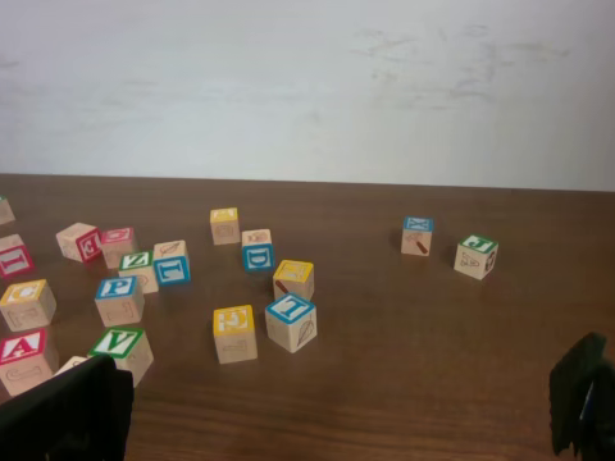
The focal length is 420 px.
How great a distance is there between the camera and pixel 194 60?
23.45 inches

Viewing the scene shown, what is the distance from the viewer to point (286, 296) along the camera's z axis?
35.9 cm

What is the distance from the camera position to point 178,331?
37.2 centimetres

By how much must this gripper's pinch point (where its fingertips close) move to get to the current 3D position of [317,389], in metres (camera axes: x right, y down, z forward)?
(0.004, 0.084, 0.215)

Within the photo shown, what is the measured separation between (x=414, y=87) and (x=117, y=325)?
0.467m

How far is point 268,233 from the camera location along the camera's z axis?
0.455 m

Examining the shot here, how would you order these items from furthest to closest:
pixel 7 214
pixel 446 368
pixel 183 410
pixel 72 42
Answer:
1. pixel 72 42
2. pixel 7 214
3. pixel 446 368
4. pixel 183 410

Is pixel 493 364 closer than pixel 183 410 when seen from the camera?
No

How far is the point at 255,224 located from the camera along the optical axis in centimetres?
54.3

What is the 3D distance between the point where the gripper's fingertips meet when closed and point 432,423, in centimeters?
22.5

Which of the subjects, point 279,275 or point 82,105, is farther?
point 82,105

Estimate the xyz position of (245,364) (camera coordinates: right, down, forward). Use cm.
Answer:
(-4.9, 10.7, 33.4)

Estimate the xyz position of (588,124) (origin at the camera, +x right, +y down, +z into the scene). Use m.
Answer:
(0.391, -0.147, 0.558)

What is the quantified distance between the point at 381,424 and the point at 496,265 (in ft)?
0.803

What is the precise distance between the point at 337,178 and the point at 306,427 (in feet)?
1.418

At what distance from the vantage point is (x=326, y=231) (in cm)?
52.3

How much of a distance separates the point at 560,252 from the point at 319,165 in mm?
351

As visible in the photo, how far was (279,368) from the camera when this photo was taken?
330mm

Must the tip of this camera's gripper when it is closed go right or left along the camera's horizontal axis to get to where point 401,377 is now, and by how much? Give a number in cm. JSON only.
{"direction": "right", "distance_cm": 6.9}

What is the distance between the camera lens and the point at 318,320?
0.378m

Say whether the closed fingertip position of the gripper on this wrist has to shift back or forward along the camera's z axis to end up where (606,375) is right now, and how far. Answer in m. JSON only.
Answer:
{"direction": "back", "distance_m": 0.019}

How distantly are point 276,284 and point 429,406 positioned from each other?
0.167 m

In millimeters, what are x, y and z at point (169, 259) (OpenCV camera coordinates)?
(-137, 29, 420)

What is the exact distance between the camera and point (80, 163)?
0.707m

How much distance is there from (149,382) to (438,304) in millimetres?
260

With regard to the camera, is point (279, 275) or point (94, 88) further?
point (94, 88)

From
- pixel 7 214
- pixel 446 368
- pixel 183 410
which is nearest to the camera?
pixel 183 410
